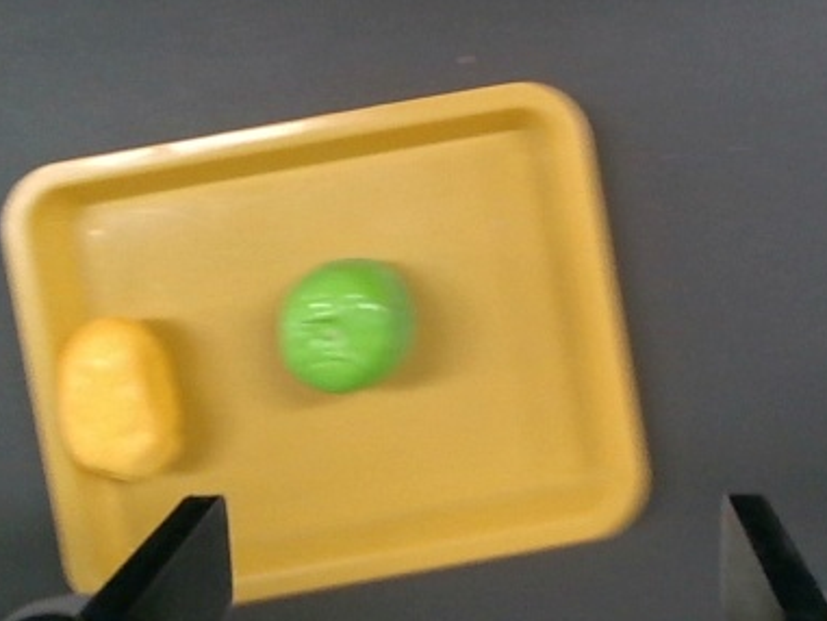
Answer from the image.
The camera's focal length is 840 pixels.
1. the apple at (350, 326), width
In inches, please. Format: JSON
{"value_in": 2.8}
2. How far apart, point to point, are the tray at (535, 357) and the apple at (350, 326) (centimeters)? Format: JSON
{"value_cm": 12.1}
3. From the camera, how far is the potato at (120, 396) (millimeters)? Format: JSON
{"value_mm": 453}
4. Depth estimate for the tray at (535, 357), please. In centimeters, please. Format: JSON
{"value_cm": 50.3}
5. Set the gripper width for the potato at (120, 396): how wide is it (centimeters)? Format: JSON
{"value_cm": 6.7}
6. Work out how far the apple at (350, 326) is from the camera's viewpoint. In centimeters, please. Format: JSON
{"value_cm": 43.5}
